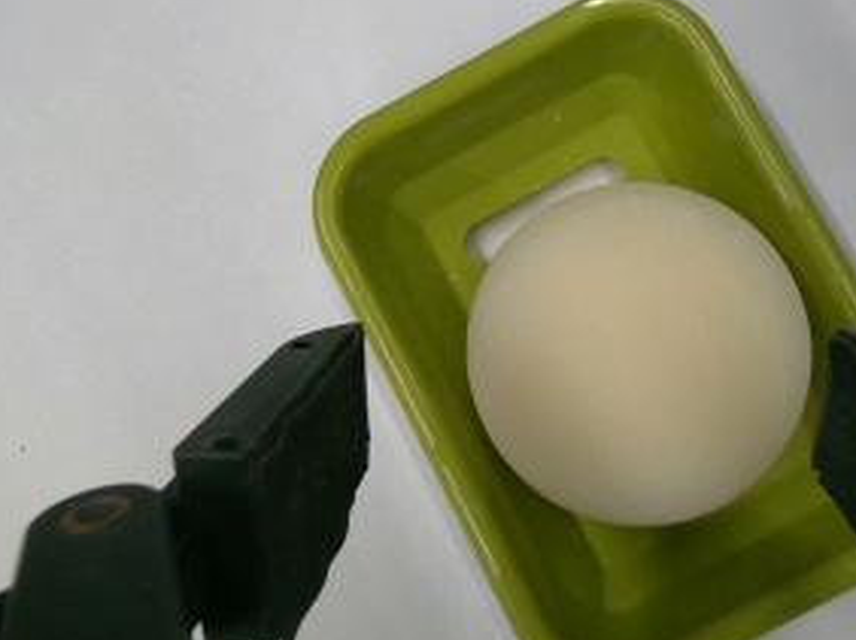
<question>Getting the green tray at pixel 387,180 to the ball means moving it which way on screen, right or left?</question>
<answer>right</answer>
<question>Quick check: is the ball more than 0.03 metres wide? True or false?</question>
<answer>true</answer>
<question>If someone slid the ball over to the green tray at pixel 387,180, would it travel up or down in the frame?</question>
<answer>up</answer>
